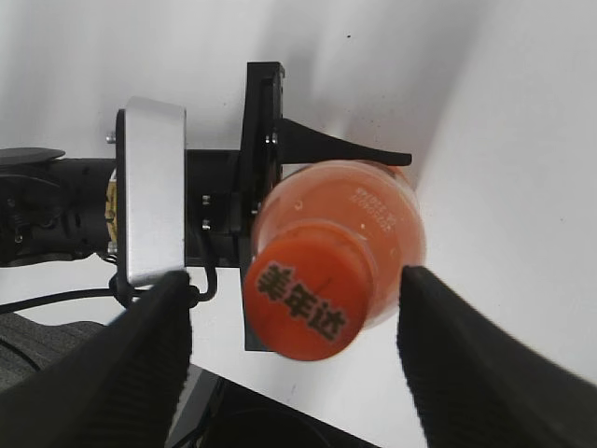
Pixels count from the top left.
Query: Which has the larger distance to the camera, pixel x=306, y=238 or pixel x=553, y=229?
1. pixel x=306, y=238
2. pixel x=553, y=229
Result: 2
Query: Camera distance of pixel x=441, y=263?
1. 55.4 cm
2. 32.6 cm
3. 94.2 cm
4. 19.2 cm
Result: 2
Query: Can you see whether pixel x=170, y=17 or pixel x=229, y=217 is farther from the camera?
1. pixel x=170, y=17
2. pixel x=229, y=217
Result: 1
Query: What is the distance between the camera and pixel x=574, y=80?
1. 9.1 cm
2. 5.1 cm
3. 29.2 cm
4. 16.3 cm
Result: 3
